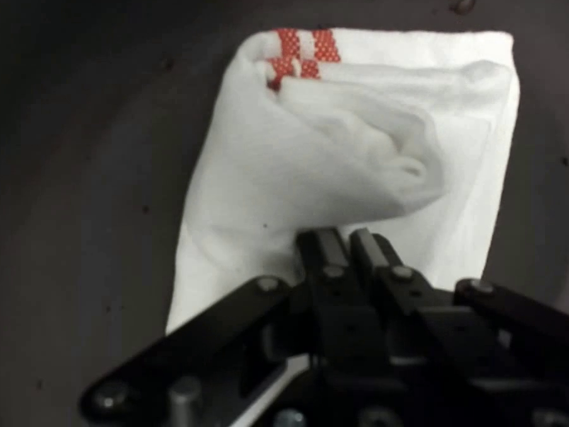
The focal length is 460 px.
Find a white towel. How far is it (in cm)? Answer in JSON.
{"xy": [284, 169], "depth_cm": 15.2}
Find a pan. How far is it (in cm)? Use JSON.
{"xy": [38, 224], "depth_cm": 16.6}
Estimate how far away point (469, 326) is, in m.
0.100
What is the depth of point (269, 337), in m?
0.117
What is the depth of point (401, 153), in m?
0.156
